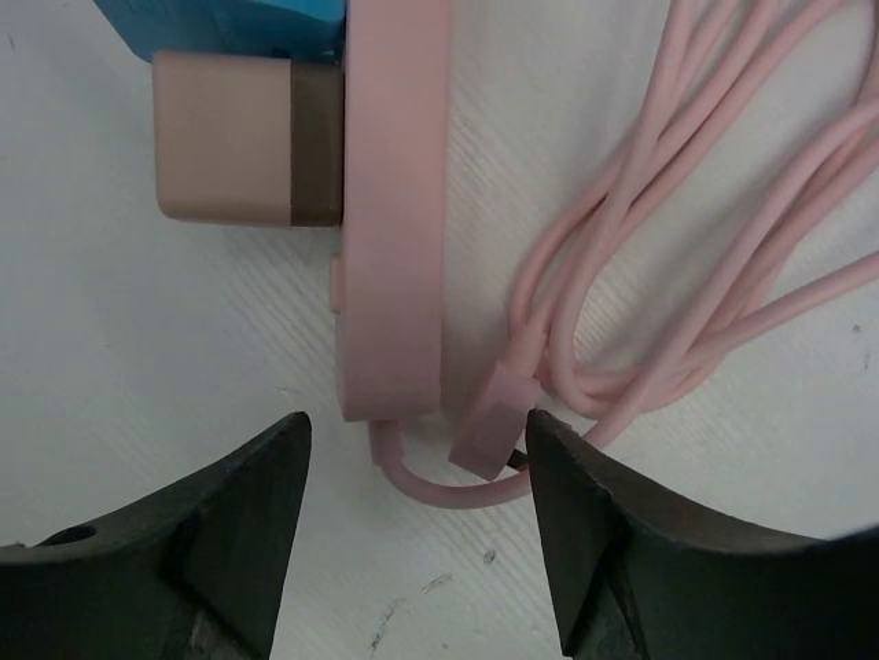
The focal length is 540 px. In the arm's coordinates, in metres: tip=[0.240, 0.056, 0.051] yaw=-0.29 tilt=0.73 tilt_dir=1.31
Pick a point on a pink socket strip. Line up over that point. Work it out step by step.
Pink socket strip: pixel (673, 136)
Spot straight below the gripper: (419, 420)
Offset right in the image ≈ 0.083 m
Offset up in the image ≈ 0.087 m
Image right, in the arm's axes = (cos(yaw), sin(yaw)) = (cos(-0.29), sin(-0.29)) = (0.958, -0.286)
Image up, in the arm's axes = (-sin(yaw), cos(yaw)) = (0.286, 0.958)
Move = offset right × image right + offset up × image up = 0.083 × (0.958, -0.286) + 0.087 × (0.286, 0.958) = (0.104, 0.060) m
New position = tip + move = (0.240, 0.056) + (0.104, 0.060) = (0.344, 0.116) m
Length of the move = √(0.104² + 0.060²) = 0.120 m
Already lined up (within 0.02 m)? 0.120 ≥ 0.02, so no
